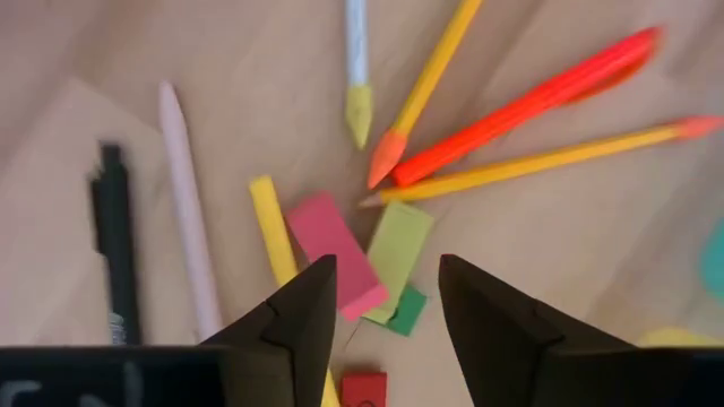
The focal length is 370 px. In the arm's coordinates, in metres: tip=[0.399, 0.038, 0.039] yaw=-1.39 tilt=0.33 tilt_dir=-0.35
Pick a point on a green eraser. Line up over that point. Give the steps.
Green eraser: at (413, 300)
Going straight down, the gripper lands at: (366, 241)
Offset right in the picture: about 0.022 m
Offset up in the picture: about -0.026 m
Picture right, in the arm's axes = (cos(yaw), sin(yaw)) = (cos(-1.39), sin(-1.39)) = (0.180, -0.984)
Picture up, in the arm's axes = (-sin(yaw), cos(yaw)) = (0.984, 0.180)
Move = offset right * picture right + offset up * picture up = 0.022 * (0.180, -0.984) + (-0.026) * (0.984, 0.180) = (-0.022, -0.026) m
New position = tip + move = (0.399, 0.038) + (-0.022, -0.026) = (0.377, 0.012) m
Distance to move = sqrt((-0.022)^2 + (-0.026)^2) = 0.034 m
Lined up before the move (within 0.02 m)? 0.034 >= 0.02, so no
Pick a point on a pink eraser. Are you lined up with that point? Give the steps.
Pink eraser: at (318, 226)
Going straight down, the gripper lands at: (366, 241)
Offset right in the picture: about -0.020 m
Offset up in the picture: about 0.008 m
Picture right, in the arm's axes = (cos(yaw), sin(yaw)) = (cos(-1.39), sin(-1.39)) = (0.180, -0.984)
Picture up, in the arm's axes = (-sin(yaw), cos(yaw)) = (0.984, 0.180)
Move = offset right * picture right + offset up * picture up = -0.020 * (0.180, -0.984) + 0.008 * (0.984, 0.180) = (0.004, 0.021) m
New position = tip + move = (0.399, 0.038) + (0.004, 0.021) = (0.403, 0.059) m
Distance to move = sqrt(0.004^2 + 0.021^2) = 0.021 m
Lined up (within 0.02 m)? 0.021 >= 0.02, so no
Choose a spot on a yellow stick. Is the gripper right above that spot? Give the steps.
Yellow stick: at (263, 191)
Going straight down, the gripper lands at: (366, 241)
Offset right in the picture: about -0.041 m
Offset up in the picture: about 0.021 m
Picture right, in the arm's axes = (cos(yaw), sin(yaw)) = (cos(-1.39), sin(-1.39)) = (0.180, -0.984)
Picture up, in the arm's axes = (-sin(yaw), cos(yaw)) = (0.984, 0.180)
Move = offset right * picture right + offset up * picture up = -0.041 * (0.180, -0.984) + 0.021 * (0.984, 0.180) = (0.013, 0.044) m
New position = tip + move = (0.399, 0.038) + (0.013, 0.044) = (0.412, 0.082) m
Distance to move = sqrt(0.013^2 + 0.044^2) = 0.046 m
Lined up (within 0.02 m)? 0.046 >= 0.02, so no
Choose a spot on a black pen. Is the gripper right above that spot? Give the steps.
Black pen: at (109, 184)
Going straight down, the gripper lands at: (366, 241)
Offset right in the picture: about -0.095 m
Offset up in the picture: about 0.024 m
Picture right, in the arm's axes = (cos(yaw), sin(yaw)) = (cos(-1.39), sin(-1.39)) = (0.180, -0.984)
Picture up, in the arm's axes = (-sin(yaw), cos(yaw)) = (0.984, 0.180)
Move = offset right * picture right + offset up * picture up = -0.095 * (0.180, -0.984) + 0.024 * (0.984, 0.180) = (0.007, 0.098) m
New position = tip + move = (0.399, 0.038) + (0.007, 0.098) = (0.406, 0.136) m
Distance to move = sqrt(0.007^2 + 0.098^2) = 0.098 m
Lined up (within 0.02 m)? 0.098 >= 0.02, so no
